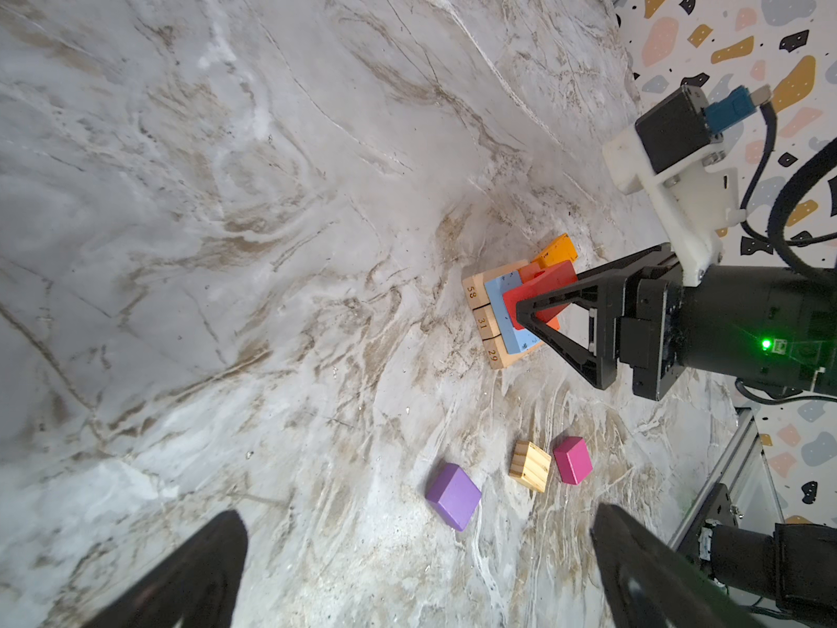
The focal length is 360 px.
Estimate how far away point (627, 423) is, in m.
0.41
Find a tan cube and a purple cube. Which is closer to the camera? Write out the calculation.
Tan cube: at (530, 461), depth ~ 29.4 cm
Purple cube: at (453, 493), depth ~ 24.7 cm
Comparison: 24.7 < 29.4
Closer to the camera: purple cube
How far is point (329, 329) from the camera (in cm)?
23.3
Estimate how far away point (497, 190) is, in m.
0.35
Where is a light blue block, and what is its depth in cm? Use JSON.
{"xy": [520, 338], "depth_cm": 29.1}
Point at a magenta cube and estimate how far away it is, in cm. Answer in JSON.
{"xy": [572, 456], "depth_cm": 32.5}
